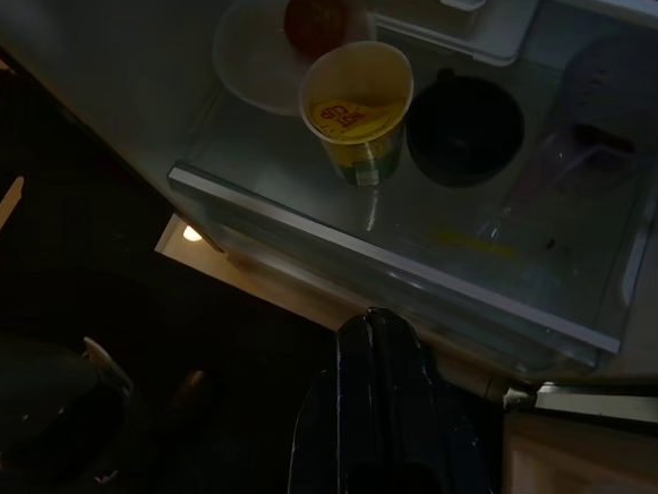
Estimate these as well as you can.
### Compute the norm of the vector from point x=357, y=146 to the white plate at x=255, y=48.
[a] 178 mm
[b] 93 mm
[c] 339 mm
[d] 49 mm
a

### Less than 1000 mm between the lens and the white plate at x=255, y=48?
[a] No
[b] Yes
b

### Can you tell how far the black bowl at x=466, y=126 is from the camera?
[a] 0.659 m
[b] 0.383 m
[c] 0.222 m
b

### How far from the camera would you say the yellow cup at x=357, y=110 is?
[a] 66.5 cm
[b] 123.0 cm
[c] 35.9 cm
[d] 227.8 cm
c

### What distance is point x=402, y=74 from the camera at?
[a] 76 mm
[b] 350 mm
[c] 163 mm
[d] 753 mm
b

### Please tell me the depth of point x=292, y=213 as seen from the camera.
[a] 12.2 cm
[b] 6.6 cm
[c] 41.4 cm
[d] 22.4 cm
c

